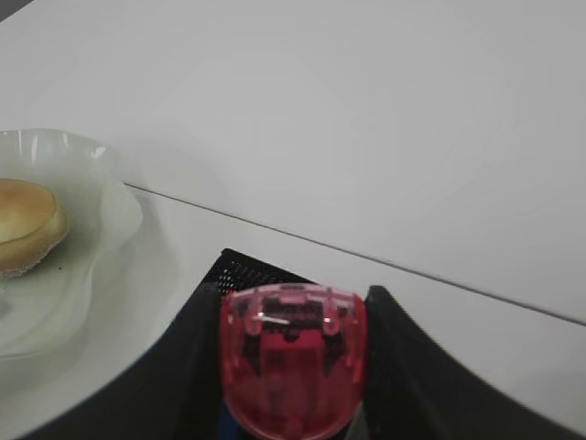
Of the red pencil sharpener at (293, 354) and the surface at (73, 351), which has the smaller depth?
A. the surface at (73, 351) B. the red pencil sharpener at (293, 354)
B. the red pencil sharpener at (293, 354)

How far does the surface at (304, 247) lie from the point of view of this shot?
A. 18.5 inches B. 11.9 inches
B. 11.9 inches

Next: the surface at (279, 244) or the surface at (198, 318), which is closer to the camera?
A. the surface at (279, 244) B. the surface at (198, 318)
B. the surface at (198, 318)

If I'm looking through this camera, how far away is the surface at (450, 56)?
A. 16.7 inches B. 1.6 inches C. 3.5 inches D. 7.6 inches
A. 16.7 inches

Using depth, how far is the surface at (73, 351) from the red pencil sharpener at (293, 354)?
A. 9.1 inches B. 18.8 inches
A. 9.1 inches

